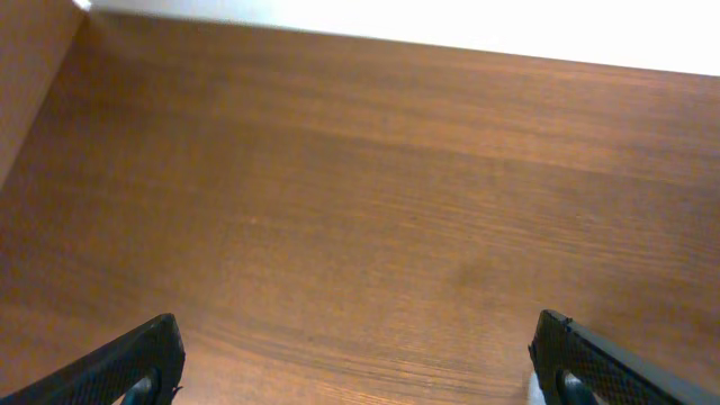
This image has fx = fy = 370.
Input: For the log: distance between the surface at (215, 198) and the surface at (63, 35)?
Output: 0.356 metres
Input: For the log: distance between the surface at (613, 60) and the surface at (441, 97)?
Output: 0.214 metres
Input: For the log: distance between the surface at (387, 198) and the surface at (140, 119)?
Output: 0.353 metres
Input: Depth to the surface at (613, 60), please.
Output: 0.446 metres
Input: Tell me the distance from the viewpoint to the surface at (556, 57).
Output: 0.462 metres
